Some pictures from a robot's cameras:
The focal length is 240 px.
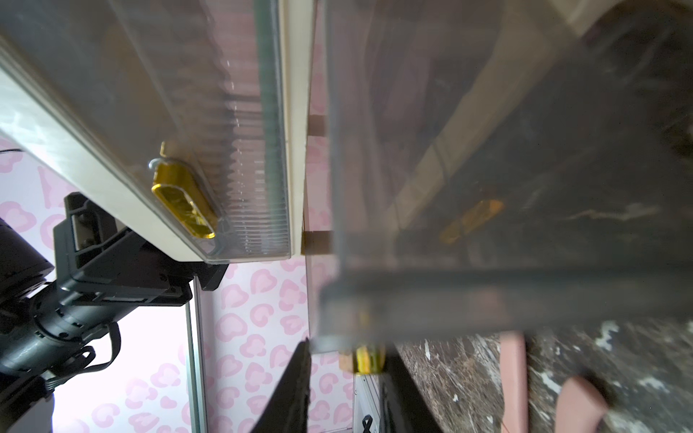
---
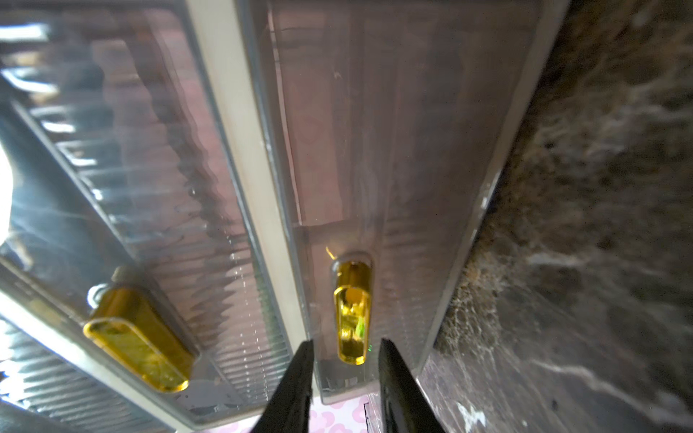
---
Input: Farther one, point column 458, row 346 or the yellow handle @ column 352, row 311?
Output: point column 458, row 346
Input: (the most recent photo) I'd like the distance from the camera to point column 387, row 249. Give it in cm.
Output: 8.6 cm
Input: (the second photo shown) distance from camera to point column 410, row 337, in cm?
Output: 13.3 cm
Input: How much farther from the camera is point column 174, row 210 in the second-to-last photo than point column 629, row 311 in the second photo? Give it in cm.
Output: 5.3 cm
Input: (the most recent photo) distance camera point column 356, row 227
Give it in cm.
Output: 7.7 cm
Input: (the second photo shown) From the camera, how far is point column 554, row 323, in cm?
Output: 7.9 cm
